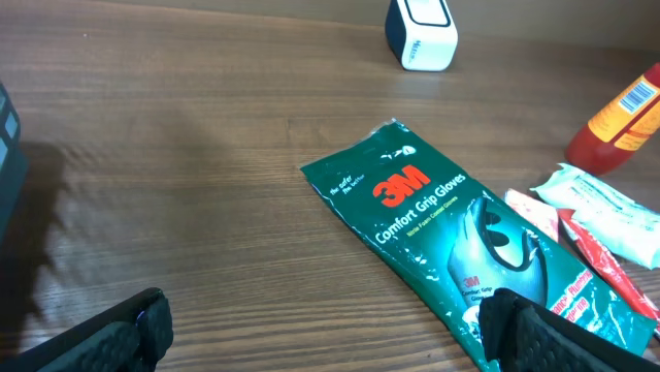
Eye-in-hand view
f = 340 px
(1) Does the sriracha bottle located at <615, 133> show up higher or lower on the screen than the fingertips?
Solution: higher
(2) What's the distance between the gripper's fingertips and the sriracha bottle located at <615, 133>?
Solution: 17.5in
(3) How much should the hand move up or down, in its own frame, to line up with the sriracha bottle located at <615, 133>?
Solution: down by 1.6in
